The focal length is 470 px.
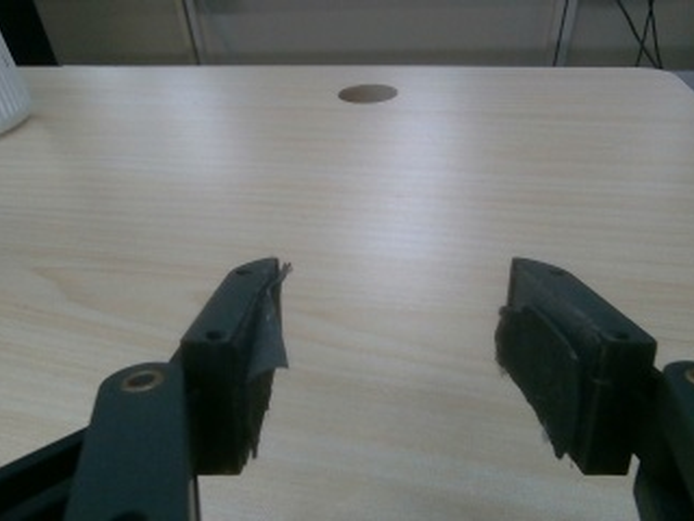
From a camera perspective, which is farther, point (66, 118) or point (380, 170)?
point (66, 118)

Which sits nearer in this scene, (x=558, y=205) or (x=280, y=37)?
(x=558, y=205)

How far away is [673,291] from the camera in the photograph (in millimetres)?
192

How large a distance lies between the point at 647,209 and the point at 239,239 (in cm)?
21.1

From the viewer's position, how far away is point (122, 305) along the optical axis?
206 millimetres

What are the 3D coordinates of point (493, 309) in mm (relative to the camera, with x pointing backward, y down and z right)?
(-191, 20, 59)

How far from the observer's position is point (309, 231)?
243 mm

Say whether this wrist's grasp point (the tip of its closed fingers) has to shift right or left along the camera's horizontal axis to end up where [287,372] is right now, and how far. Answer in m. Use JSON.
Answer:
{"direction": "left", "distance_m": 0.031}

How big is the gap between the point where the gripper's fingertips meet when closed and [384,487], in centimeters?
6.3

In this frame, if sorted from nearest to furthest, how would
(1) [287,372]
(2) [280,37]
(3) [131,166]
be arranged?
(1) [287,372] → (3) [131,166] → (2) [280,37]

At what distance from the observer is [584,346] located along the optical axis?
7.3 cm

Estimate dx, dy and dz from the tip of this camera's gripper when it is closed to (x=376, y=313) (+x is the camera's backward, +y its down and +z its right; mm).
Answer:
(-80, 15, 2)

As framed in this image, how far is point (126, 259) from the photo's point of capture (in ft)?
0.76

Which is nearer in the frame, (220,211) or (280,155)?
(220,211)

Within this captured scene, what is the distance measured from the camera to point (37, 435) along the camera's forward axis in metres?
0.16

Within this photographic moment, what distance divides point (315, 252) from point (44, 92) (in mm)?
413

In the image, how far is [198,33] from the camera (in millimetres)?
1596

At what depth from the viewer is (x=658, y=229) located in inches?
8.97

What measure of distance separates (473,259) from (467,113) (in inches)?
7.15

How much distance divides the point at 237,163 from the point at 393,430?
0.716ft

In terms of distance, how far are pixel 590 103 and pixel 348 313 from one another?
289mm

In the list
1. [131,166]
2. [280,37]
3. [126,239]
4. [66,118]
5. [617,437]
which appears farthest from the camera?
[280,37]

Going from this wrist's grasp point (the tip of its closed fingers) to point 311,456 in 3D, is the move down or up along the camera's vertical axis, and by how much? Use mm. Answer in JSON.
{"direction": "down", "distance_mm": 54}

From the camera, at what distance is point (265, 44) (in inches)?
62.36

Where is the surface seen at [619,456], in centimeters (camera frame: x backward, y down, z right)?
(-7.3, 3.1, 4.3)

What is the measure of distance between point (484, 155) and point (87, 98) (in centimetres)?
37.3

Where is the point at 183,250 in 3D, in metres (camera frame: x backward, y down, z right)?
(-0.236, -0.005, -0.082)
